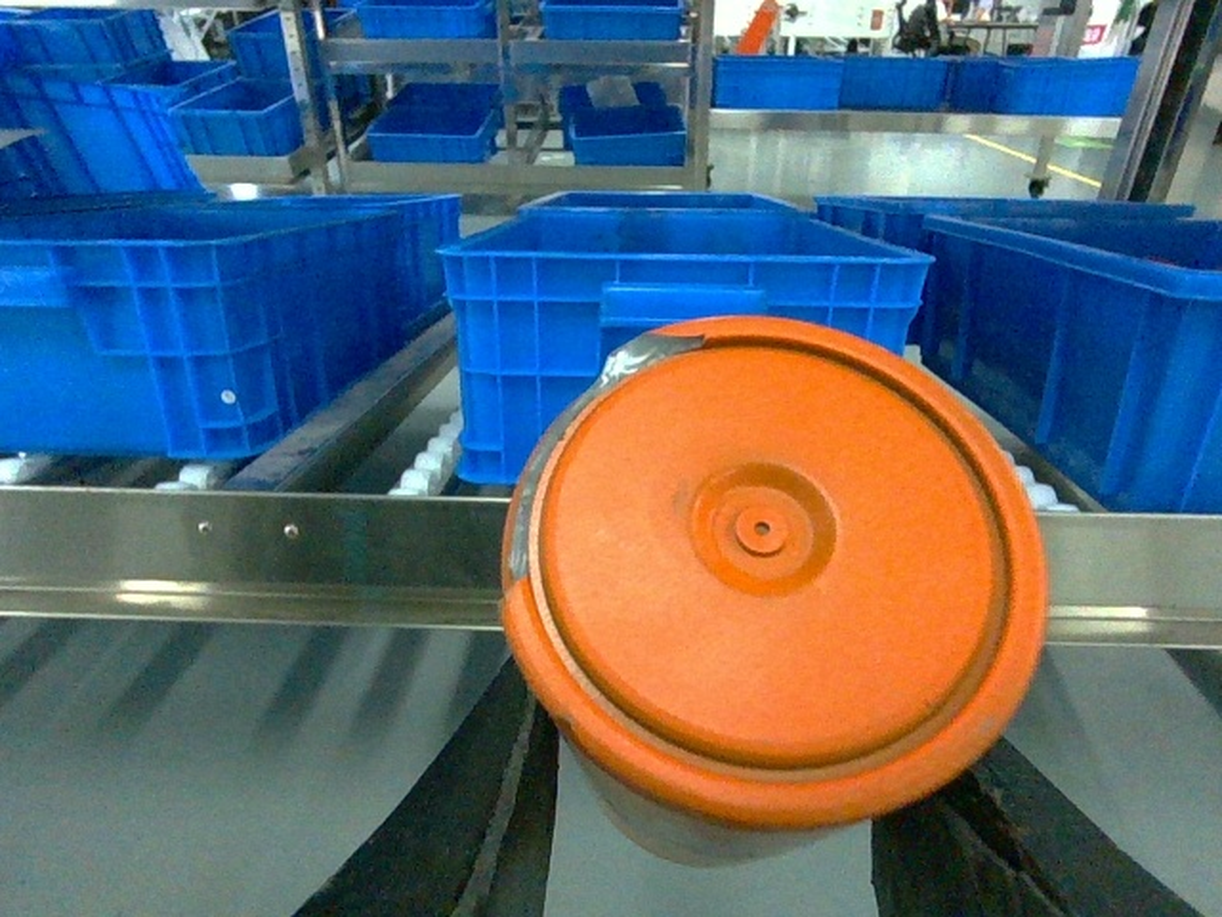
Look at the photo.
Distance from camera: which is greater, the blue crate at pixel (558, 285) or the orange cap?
the blue crate
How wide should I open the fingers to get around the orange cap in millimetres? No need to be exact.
roughly 46 millimetres
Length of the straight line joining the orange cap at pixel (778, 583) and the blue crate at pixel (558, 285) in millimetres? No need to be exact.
roughly 440 millimetres
